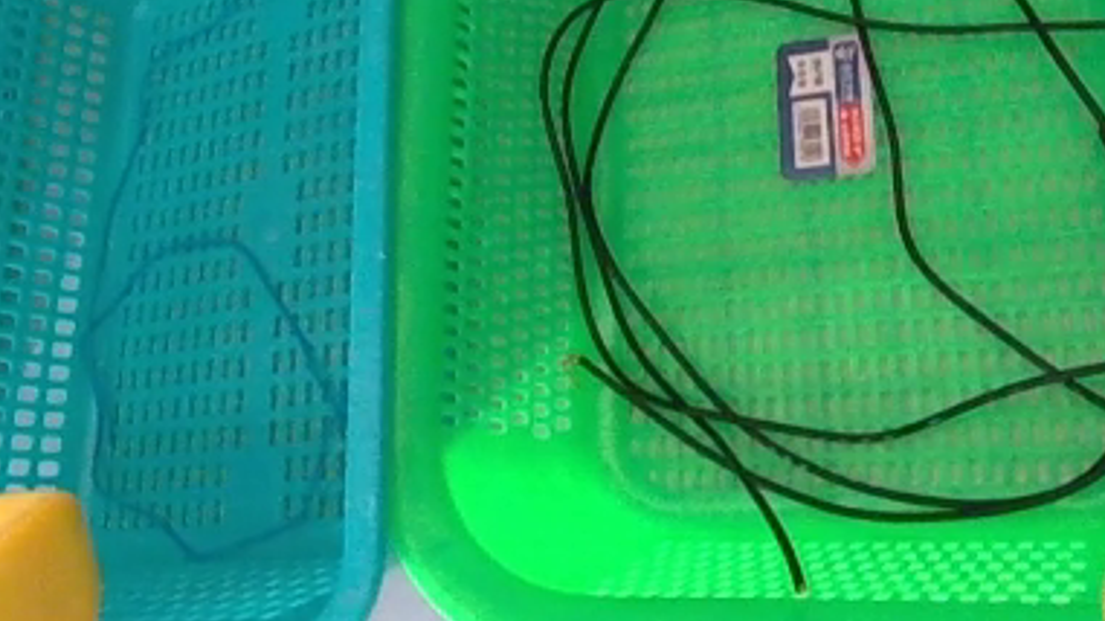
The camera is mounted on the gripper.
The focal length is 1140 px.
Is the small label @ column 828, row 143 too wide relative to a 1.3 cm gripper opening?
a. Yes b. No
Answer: a
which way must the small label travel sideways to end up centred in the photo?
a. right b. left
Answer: b
